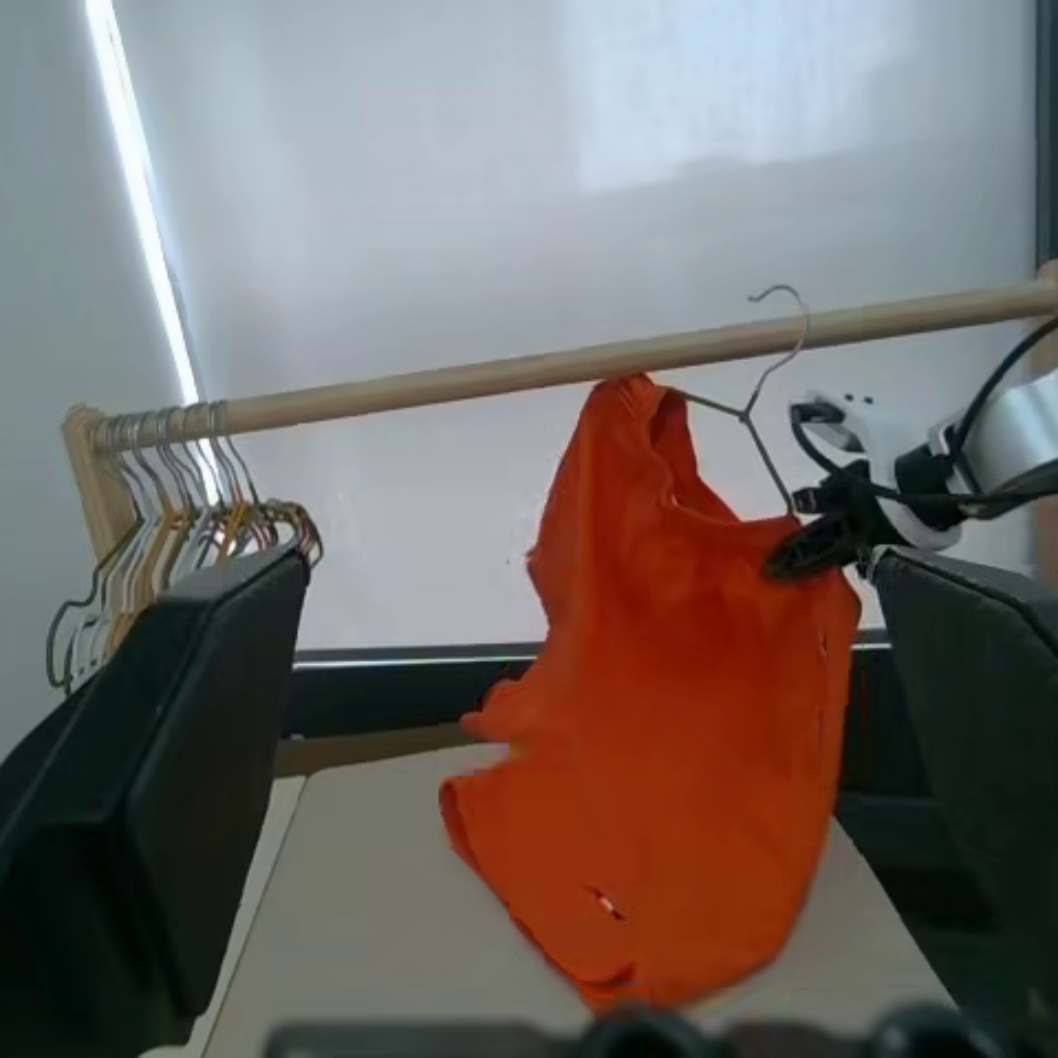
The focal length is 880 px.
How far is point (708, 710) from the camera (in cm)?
59.8
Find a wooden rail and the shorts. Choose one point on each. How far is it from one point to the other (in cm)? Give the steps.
Wooden rail: at (466, 393), depth ≈ 67.9 cm
Shorts: at (662, 706), depth ≈ 61.1 cm
Offset across the image ≈ 27.0 cm
Depth offset = 67.9 - 61.1 = 6.8 cm
Straight-line distance = √(offset across the image² + depth offset²) = √(27.0² + 6.8²) = 27.8 cm
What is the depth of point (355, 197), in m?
1.048
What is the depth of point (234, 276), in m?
1.106
